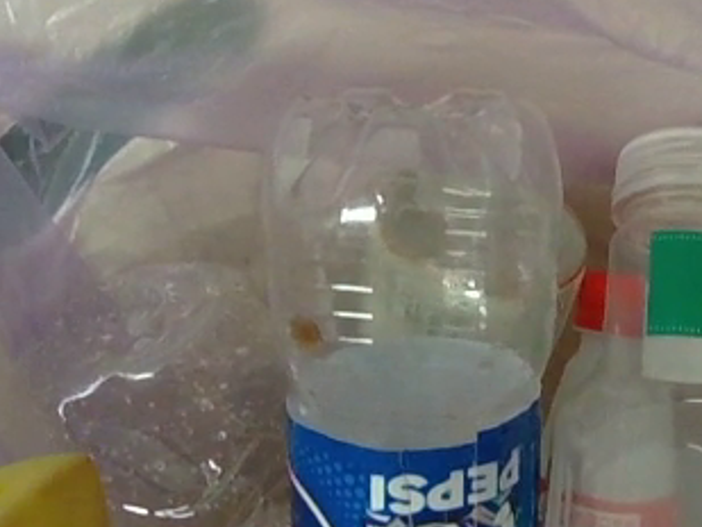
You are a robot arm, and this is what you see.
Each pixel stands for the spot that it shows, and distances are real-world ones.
The distance of the point at [694, 180] from the point at [128, 37] is about 5.5 inches.
The point at [694, 180] is at a depth of 8.6 inches.
In camera coordinates, the point at [632, 428] has a depth of 8.5 inches.
